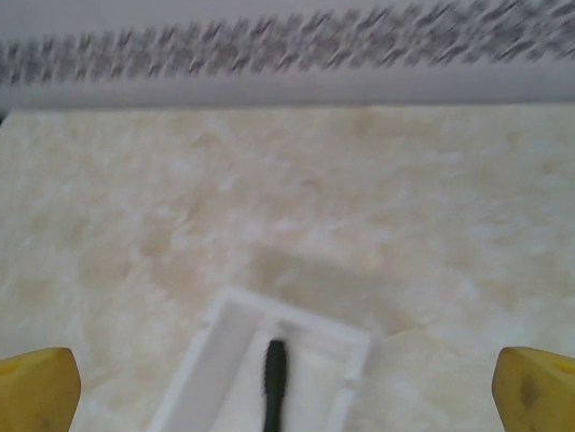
> What is the Euclidean distance from the gripper fingertips to the screwdriver?
0.267 m
> How far across, left or right, is the small white rectangular open-top bin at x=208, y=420 from the jaws?
left 0.060 m
> How far does the hand need to go straight ahead to be even with the small white rectangular open-top bin?
0.164 m
